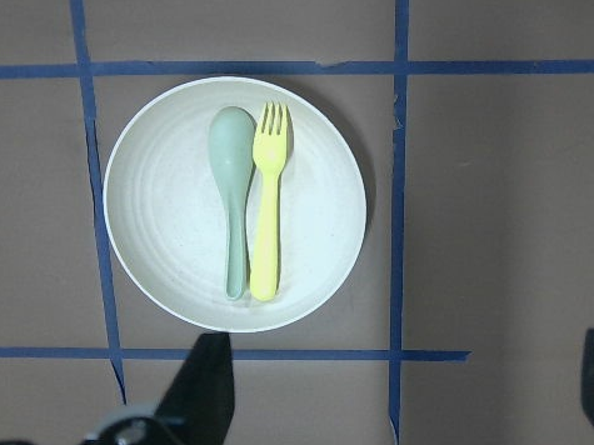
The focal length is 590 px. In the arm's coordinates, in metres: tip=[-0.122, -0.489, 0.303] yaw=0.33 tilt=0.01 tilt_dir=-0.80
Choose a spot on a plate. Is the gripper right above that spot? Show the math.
Plate: at (163, 206)
Where the gripper would land: (385, 169)
Gap right in the image ≈ -0.177 m
Gap up in the image ≈ -0.027 m
Image right, in the arm's axes = (cos(yaw), sin(yaw)) = (cos(0.33), sin(0.33)) = (0.946, 0.324)
Image up, in the arm's axes = (-sin(yaw), cos(yaw)) = (-0.324, 0.946)
Move = gap right × image right + gap up × image up = -0.177 × (0.946, 0.324) + (-0.027) × (-0.324, 0.946) = (-0.159, -0.083) m
Target = tip + move = (-0.122, -0.489) + (-0.159, -0.083) = (-0.281, -0.572) m
Length of the move = √((-0.159)² + (-0.083)²) = 0.179 m
Lined up (within 0.02 m)? 0.179 ≥ 0.02, so no
